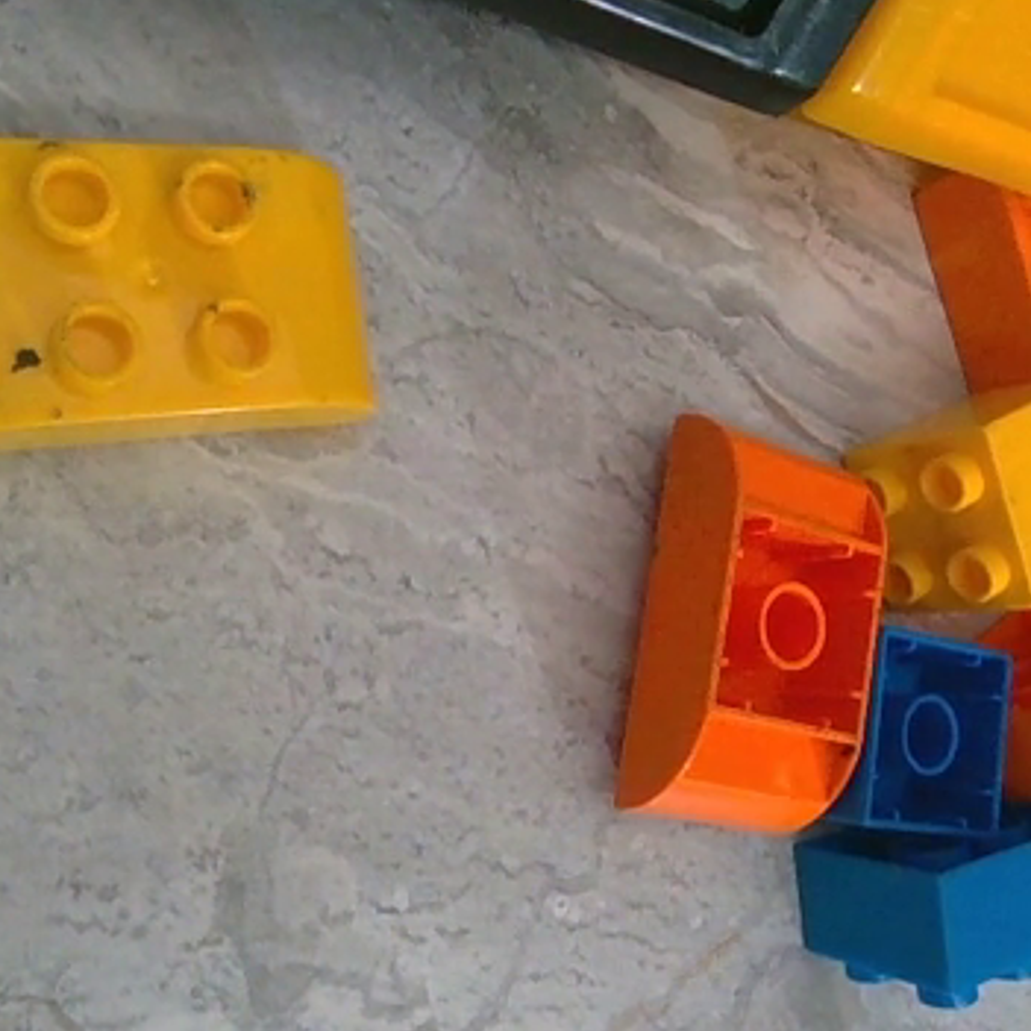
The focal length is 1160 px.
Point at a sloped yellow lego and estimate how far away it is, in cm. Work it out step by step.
Location: (45, 295)
Edge pixels: (85, 141), (110, 439)
Size in the image = sqrt((110 - 85)**2 + (439 - 141)**2) = 299 px
True size ~ 3.3 cm
Distance from the camera = focal length * true size / size in the image = 1160 * 3.3 / 299 = 12.8 cm
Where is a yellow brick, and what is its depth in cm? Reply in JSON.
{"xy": [1017, 494], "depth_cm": 18.6}
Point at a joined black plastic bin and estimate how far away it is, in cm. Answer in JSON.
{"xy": [735, 4], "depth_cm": 15.6}
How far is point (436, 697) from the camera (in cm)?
16.9
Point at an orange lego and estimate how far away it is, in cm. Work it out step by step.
Location: (756, 650)
Edge pixels: (730, 822), (786, 454)
Size in the image = sqrt((786 - 730)**2 + (822 - 454)**2) = 372 px
True size ~ 5.7 cm
Distance from the camera = focal length * true size / size in the image = 1160 * 5.7 / 372 = 17.8 cm
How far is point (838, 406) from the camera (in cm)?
21.0
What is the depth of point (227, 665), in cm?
15.4
